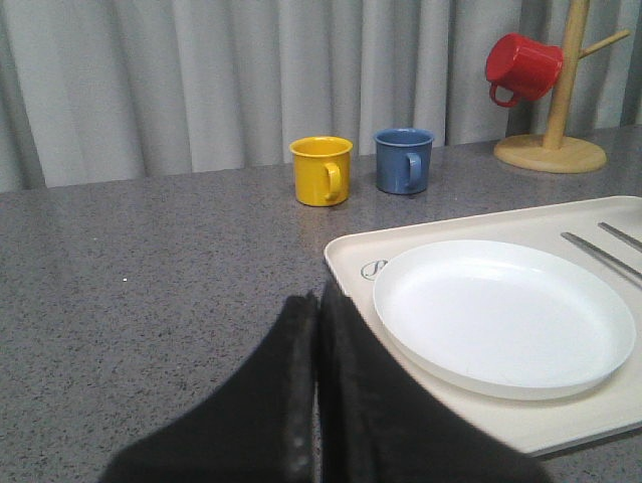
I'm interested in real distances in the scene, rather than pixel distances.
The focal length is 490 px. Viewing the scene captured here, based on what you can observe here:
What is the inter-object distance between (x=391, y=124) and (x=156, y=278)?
18.31 inches

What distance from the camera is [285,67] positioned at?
704mm

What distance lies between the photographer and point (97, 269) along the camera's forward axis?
1.609 ft

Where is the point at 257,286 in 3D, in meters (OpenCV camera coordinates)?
(-0.058, 0.041, 0.452)

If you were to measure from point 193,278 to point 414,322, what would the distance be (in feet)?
0.692

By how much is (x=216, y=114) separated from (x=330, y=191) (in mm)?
240

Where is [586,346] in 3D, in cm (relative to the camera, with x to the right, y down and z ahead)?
(18.9, 7.4, 35.7)

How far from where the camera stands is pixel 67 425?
31.8cm

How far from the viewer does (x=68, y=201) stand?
2.139 feet

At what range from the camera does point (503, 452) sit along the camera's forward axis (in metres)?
0.063

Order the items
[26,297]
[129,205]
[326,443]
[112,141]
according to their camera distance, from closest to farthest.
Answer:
[326,443]
[26,297]
[129,205]
[112,141]

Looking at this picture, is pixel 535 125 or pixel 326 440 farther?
pixel 535 125

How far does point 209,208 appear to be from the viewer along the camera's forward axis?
2.021ft

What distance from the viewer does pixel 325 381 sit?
0.103 meters

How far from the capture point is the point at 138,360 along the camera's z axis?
1.205ft

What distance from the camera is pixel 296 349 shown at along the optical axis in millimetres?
94

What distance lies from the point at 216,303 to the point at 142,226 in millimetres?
200

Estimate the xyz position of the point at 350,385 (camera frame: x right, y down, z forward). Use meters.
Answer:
(0.005, 0.023, 0.081)

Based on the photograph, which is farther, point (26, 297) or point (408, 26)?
point (408, 26)

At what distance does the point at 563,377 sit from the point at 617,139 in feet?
2.054

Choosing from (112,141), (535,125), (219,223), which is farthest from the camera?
(535,125)

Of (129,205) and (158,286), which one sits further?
(129,205)

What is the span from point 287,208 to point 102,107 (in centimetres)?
29.7
